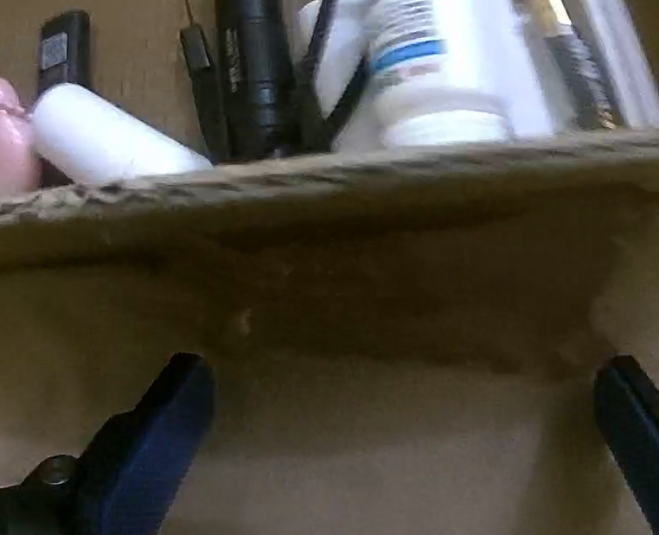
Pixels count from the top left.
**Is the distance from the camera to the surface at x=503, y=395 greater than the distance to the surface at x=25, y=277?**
nope

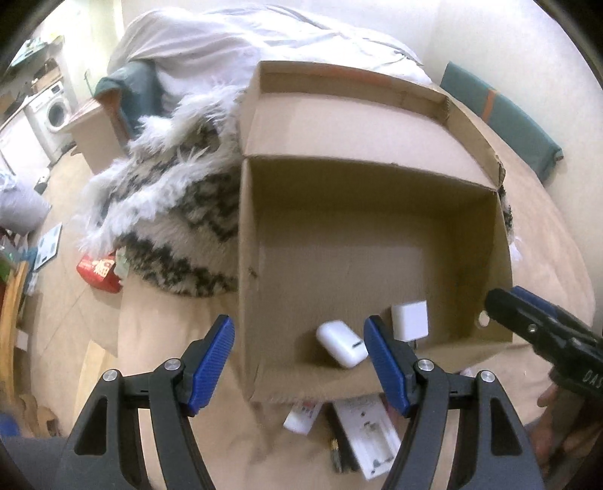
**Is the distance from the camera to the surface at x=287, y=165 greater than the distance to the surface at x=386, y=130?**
nope

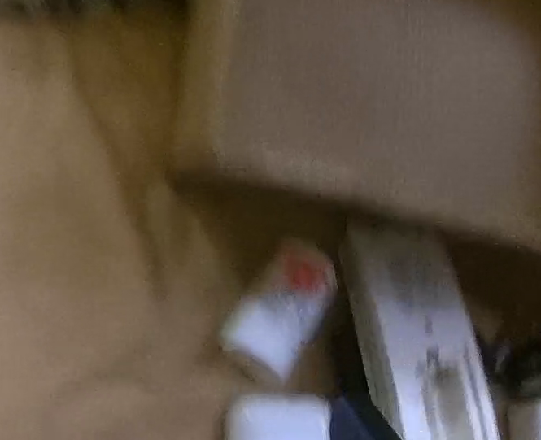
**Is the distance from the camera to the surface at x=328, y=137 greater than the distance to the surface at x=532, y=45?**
nope

